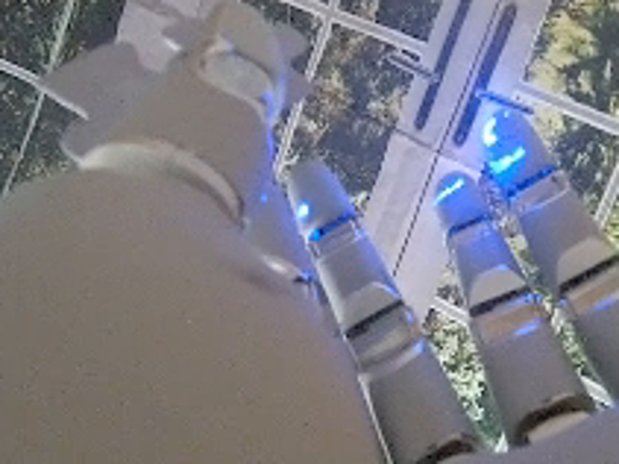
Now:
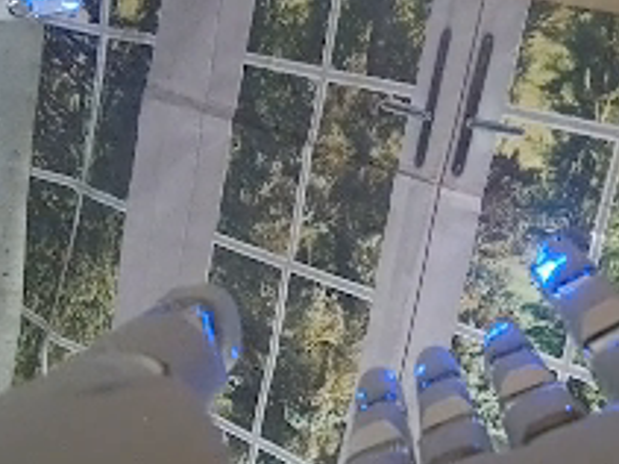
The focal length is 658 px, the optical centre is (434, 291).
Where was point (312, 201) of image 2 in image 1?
[298, 145]
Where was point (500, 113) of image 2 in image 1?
[512, 88]
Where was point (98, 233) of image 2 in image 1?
[56, 138]
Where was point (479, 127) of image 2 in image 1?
[488, 99]
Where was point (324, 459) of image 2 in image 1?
hidden
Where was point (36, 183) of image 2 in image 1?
out of view
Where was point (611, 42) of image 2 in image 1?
out of view
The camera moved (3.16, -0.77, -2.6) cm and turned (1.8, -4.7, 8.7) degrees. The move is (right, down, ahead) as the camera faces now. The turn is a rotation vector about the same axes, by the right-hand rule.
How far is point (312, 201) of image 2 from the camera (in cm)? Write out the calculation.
In image 1: (298, 145)
Lens distortion: small, but non-square pixels can throw off triangulation
Estimated depth ≈ 72.0 cm
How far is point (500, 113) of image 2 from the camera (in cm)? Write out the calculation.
In image 1: (512, 88)
Lens distortion: small, but non-square pixels can throw off triangulation
Estimated depth ≈ 61.9 cm
